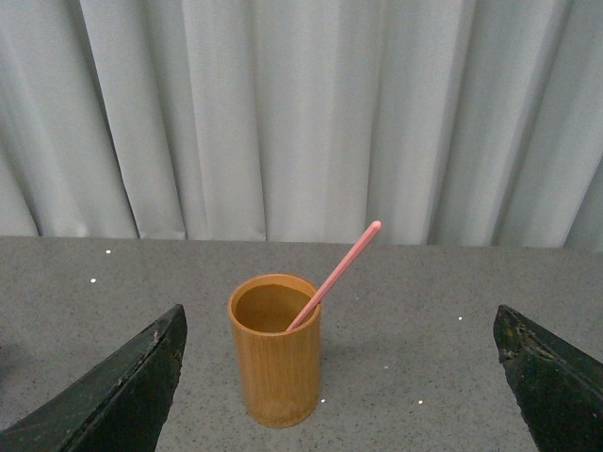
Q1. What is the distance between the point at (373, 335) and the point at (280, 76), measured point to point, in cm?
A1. 36.8

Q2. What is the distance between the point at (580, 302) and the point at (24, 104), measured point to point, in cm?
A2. 83.8

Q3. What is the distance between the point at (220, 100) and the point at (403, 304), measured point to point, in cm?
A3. 37.2

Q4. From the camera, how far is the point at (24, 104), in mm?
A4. 543

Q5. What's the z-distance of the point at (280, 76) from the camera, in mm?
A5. 521

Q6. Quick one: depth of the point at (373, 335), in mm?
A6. 458

